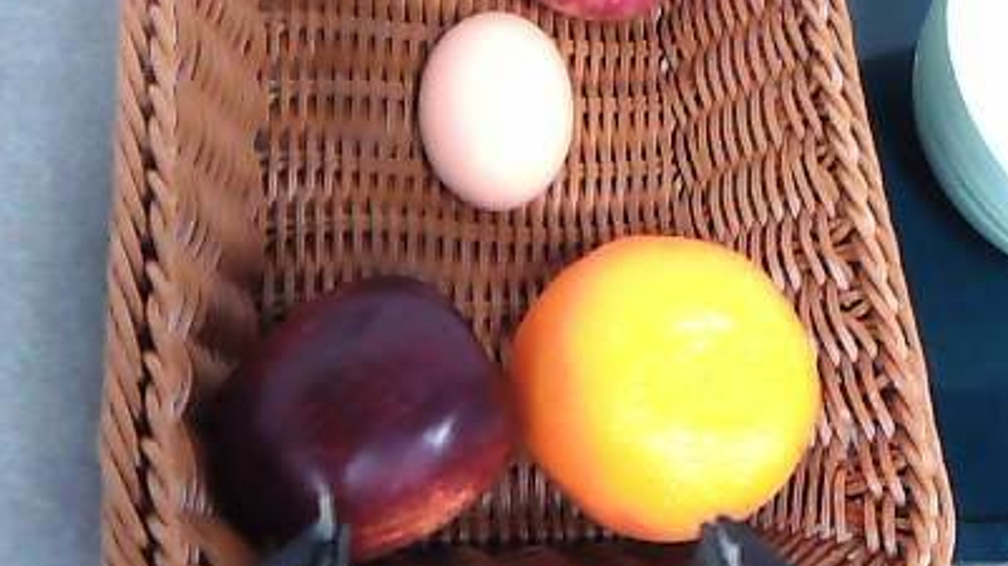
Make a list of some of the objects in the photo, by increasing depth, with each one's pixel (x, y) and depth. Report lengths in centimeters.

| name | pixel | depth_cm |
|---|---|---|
| red apple | [378, 396] | 24.5 |
| orange fruit | [667, 386] | 26.5 |
| egg | [496, 91] | 30.6 |

